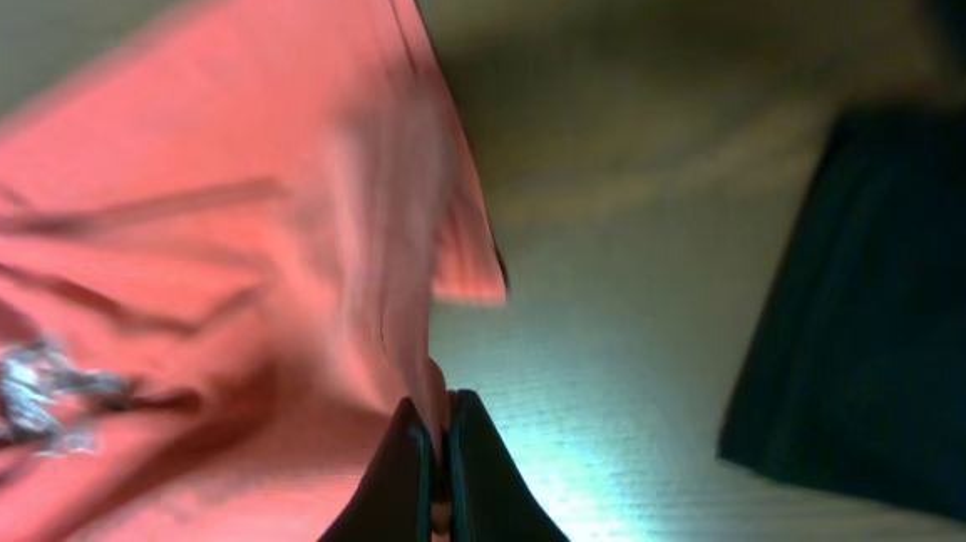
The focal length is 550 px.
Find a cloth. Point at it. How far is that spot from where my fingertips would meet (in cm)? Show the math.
Where the fingertips would meet: pixel (435, 438), depth ~ 9.5 cm
Cloth: pixel (852, 417), depth ~ 21.3 cm
Ahead = object depth - fingertip depth = 21.3 - 9.5 = 11.8 cm
Right of the fingertips ~ 16.5 cm
Down from the fingertips ~ 3.6 cm
Distance = sqrt(ahead**2 + right**2 + down**2) = sqrt(11.8**2 + 16.5**2 + 3.6**2) = 20.6 cm
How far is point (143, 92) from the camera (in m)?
0.322
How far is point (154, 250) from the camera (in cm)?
31.4
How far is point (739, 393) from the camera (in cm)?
22.9
